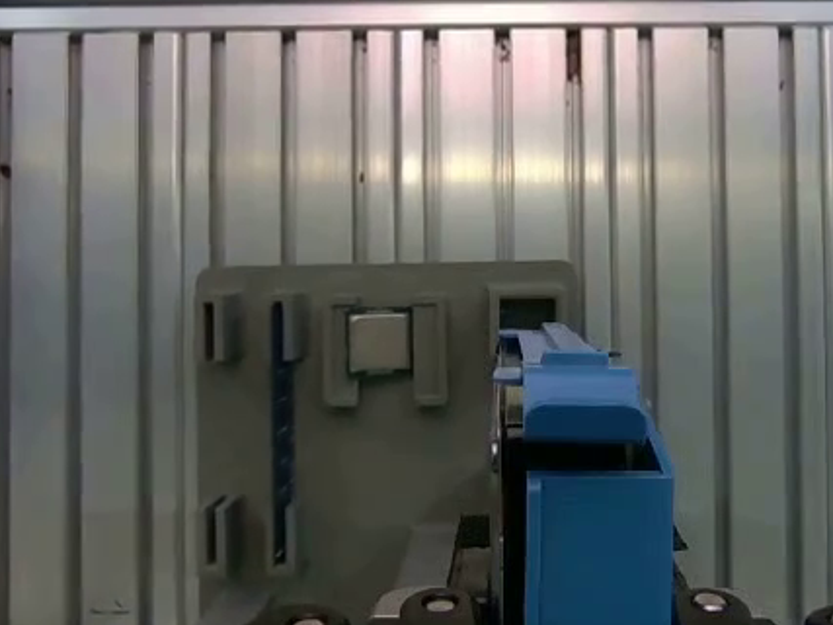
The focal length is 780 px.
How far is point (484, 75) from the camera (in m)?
0.435
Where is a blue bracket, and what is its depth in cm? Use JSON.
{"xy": [584, 526], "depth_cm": 11.3}
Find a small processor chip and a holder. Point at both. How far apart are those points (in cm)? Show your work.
Small processor chip: pixel (375, 342), depth ≈ 41.1 cm
Holder: pixel (381, 442), depth ≈ 41.8 cm
Gap across the image ≈ 5.5 cm
Depth gap = 41.8 - 41.1 = 0.7 cm
Straight-line distance = sqrt(gap across the image^2 + depth gap^2) = sqrt(5.5^2 + 0.7^2) = 5.5 cm
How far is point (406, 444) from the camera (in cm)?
41.8
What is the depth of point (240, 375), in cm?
41.8
